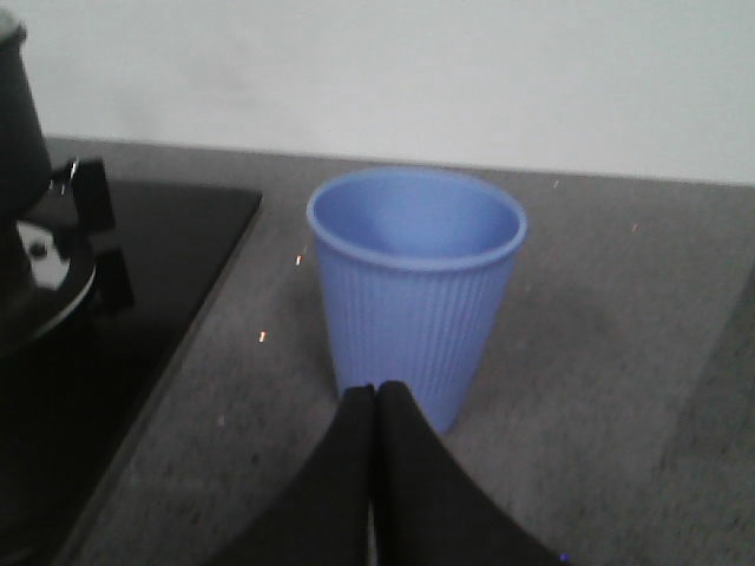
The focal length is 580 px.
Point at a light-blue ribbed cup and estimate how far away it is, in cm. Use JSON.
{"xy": [418, 244], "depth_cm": 26.1}
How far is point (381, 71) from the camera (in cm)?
49.4
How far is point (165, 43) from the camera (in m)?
0.491
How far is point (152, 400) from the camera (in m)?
0.276
